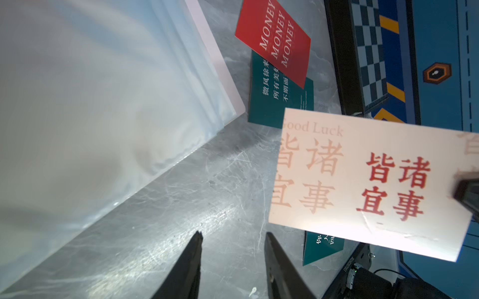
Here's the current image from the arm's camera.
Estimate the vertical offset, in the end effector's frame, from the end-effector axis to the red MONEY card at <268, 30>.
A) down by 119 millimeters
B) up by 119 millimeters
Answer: B) up by 119 millimeters
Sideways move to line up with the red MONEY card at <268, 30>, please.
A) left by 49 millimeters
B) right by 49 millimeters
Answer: B) right by 49 millimeters
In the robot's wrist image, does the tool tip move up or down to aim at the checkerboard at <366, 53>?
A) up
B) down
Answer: A) up
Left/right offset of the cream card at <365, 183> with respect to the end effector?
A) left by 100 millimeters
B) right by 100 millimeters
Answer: B) right by 100 millimeters
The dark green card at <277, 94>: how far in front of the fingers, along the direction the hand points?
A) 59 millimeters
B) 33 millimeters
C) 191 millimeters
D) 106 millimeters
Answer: C) 191 millimeters
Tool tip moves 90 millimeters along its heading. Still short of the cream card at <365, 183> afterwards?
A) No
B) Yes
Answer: A) No
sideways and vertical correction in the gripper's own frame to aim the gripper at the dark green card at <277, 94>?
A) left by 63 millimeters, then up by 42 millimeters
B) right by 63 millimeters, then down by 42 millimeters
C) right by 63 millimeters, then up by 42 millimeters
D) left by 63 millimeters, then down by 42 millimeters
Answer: C) right by 63 millimeters, then up by 42 millimeters
